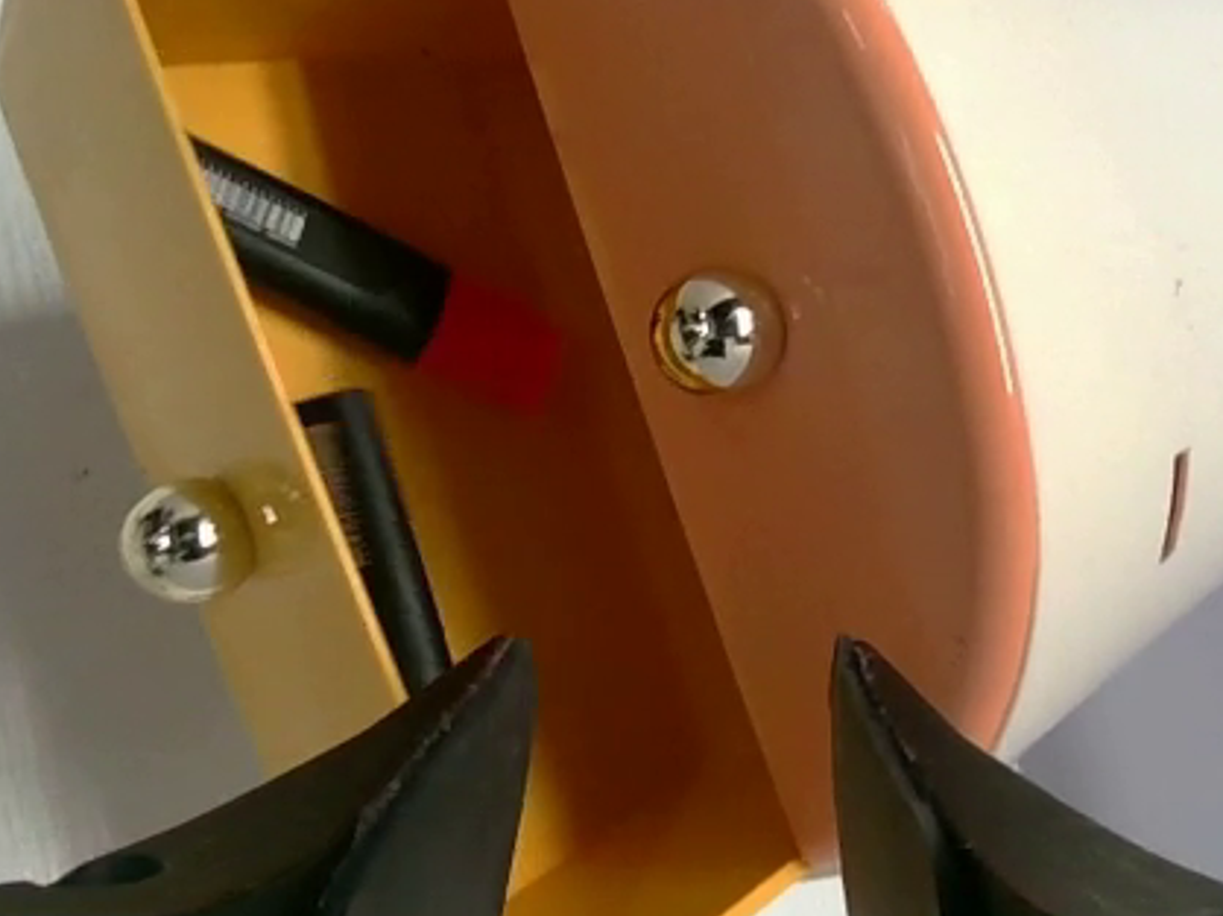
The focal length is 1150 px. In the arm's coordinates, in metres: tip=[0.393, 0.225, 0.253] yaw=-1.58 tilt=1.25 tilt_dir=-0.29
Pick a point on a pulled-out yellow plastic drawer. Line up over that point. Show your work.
Pulled-out yellow plastic drawer: at (80, 226)
Going straight down, the gripper lands at: (172, 753)
Gap right in the picture ≈ -0.061 m
Gap up in the picture ≈ 0.090 m
Picture right, in the arm's axes = (cos(yaw), sin(yaw)) = (cos(-1.58), sin(-1.58)) = (-0.009, -1.000)
Picture up, in the arm's axes = (-sin(yaw), cos(yaw)) = (1.000, -0.009)
Move = gap right · picture right + gap up · picture up = -0.061 · (-0.009, -1.000) + 0.090 · (1.000, -0.009) = (0.091, 0.060) m
Target = tip + move = (0.393, 0.225) + (0.091, 0.060) = (0.484, 0.285) m
Distance to move = √(0.091² + 0.060²) = 0.109 m
Lined up already (within 0.02 m)? 0.109 ≥ 0.02, so no
